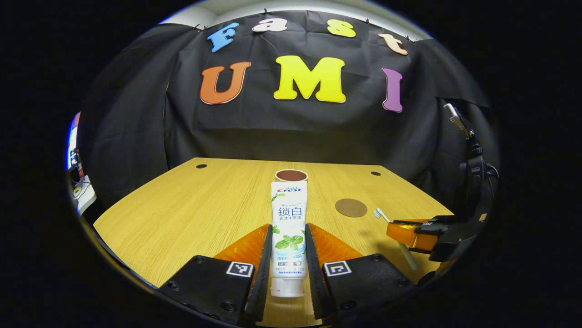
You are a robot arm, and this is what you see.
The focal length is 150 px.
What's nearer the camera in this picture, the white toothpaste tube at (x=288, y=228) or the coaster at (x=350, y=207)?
white toothpaste tube
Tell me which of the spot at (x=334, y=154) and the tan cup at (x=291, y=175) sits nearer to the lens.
tan cup at (x=291, y=175)
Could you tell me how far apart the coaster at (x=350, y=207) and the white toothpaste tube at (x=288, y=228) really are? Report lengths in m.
0.271
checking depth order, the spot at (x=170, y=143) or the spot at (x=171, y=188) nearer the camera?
spot at (x=171, y=188)
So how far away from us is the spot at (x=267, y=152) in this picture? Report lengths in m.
0.689
